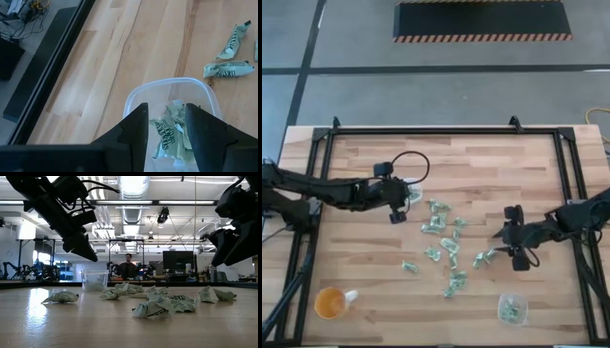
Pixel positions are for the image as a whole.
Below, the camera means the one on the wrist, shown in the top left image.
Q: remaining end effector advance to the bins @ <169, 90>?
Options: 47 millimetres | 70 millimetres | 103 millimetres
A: 103 millimetres
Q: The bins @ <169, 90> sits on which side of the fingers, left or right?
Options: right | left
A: right
